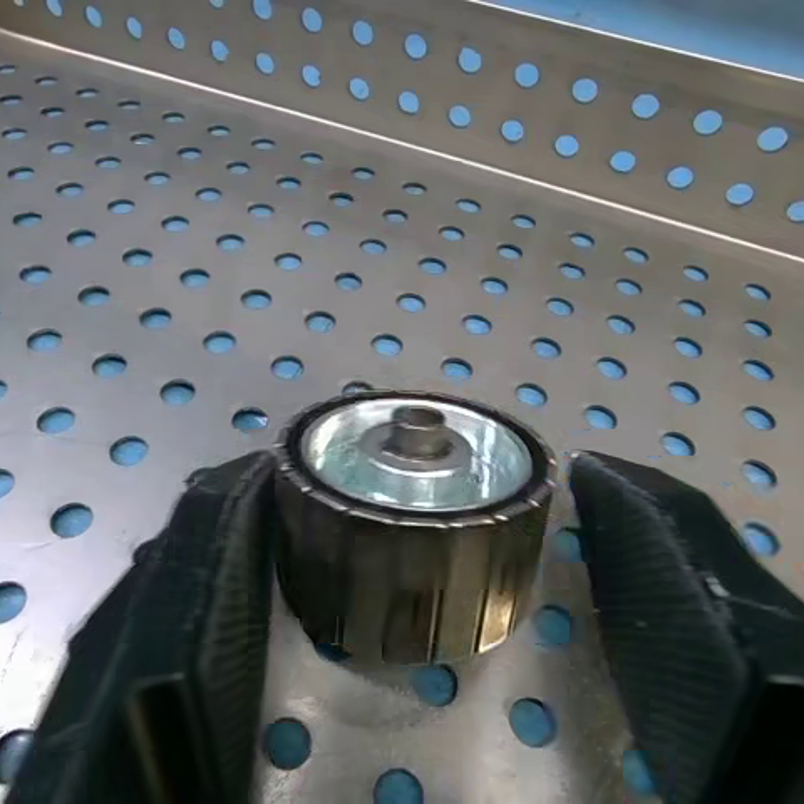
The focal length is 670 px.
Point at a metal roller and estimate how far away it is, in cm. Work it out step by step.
Position in the image: (412, 494)
Edge pixels: (284, 521), (543, 535)
Span in the image = √((543 - 284)² + (535 - 521)²) = 259 px
Actual span ≈ 3.5 cm
Depth = focal length · actual span / span in the image = 670 · 3.5 / 259 = 9.1 cm
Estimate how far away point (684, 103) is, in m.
0.170
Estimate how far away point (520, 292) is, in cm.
16.2
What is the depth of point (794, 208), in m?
0.173
